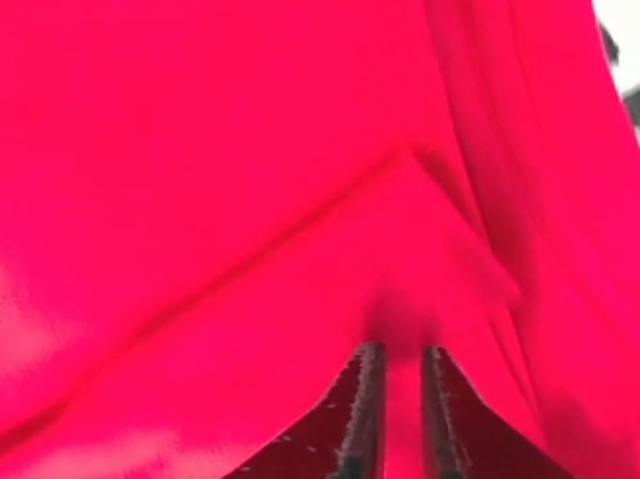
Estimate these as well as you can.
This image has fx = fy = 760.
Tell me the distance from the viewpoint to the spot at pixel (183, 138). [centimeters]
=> 14.0 centimeters
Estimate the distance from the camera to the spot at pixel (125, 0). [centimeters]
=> 13.1 centimeters
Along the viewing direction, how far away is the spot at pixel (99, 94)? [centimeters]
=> 13.8 centimeters
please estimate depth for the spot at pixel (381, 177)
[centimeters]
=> 13.9 centimeters
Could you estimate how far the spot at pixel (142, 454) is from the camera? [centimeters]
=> 16.0 centimeters
